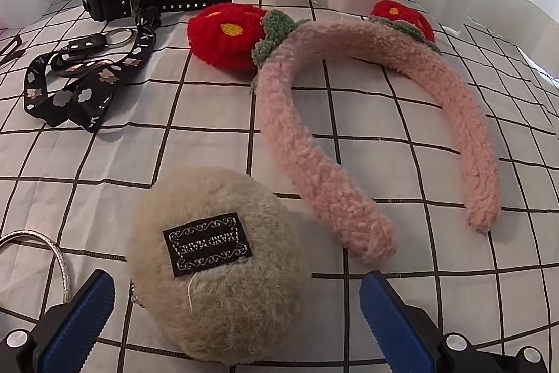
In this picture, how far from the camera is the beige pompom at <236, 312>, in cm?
8.6 cm, roughly.

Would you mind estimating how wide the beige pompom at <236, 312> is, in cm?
The beige pompom at <236, 312>: about 5.9 cm.

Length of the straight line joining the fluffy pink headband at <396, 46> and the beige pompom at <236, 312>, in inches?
Straight line: 7.6 in.

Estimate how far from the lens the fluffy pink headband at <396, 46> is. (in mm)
Its depth is about 174 mm.

